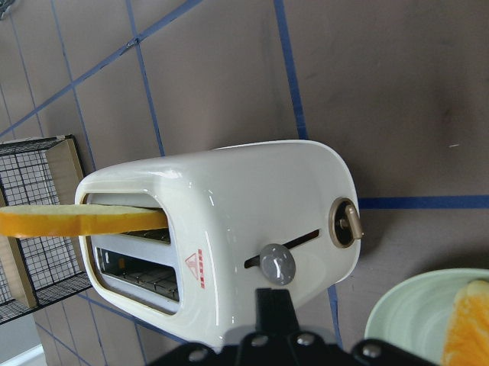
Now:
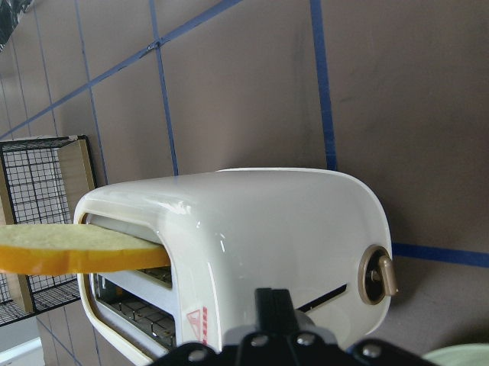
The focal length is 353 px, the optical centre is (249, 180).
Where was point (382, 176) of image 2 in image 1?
[346, 140]
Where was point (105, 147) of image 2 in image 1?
[93, 144]
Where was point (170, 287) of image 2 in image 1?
[168, 243]
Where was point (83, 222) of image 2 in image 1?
[84, 203]
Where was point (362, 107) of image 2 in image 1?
[324, 82]
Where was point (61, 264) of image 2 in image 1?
[74, 227]
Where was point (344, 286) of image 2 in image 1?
[317, 231]
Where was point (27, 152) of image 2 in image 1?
[15, 155]
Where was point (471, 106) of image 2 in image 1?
[413, 71]
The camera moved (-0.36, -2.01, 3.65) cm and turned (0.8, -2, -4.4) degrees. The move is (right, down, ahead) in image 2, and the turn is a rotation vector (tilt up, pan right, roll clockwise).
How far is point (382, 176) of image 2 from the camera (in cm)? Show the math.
Match in image 1: (346, 140)
Lens distortion: small
With the camera's turn undone = (346, 140) rotated by (-0.8, 2, 4.4) degrees = (362, 153)
Shift in y = 153 - 176 = -23 px
Pixels from centre = 153 - 180 = -27 px
Depth = (focal length * move down - pixels from centre * move ahead) / shift = (353 * (-2.01) - (-27) * 3.65) / (-23) = (-709.53 - (-98.55)) / (-23) = -610.98 / (-23) = 26.6 cm
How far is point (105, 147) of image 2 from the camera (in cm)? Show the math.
Match in image 1: (93, 144)
Lens distortion: small
With the camera's turn undone = (93, 144) rotated by (-0.8, 2, 4.4) degrees = (111, 138)
Shift in y = 138 - 147 = -9 px, too small to triangulate
Depth: about 63.4 cm
